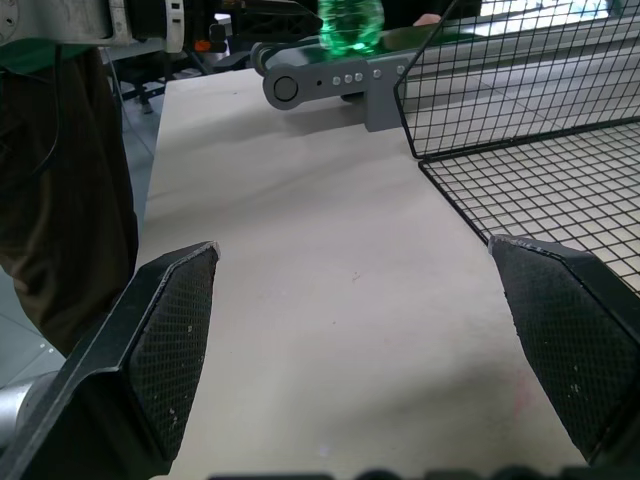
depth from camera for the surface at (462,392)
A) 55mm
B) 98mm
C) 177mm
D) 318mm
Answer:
C
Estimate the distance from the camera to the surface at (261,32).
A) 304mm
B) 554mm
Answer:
A
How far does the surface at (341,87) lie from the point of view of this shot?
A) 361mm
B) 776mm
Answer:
A
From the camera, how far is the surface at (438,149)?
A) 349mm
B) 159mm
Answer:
A
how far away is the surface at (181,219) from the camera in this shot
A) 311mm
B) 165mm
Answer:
A
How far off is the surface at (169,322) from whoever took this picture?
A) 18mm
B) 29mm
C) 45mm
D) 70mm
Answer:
D
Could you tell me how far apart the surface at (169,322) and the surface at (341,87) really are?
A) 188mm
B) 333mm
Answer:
B
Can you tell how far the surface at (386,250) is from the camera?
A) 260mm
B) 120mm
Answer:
A
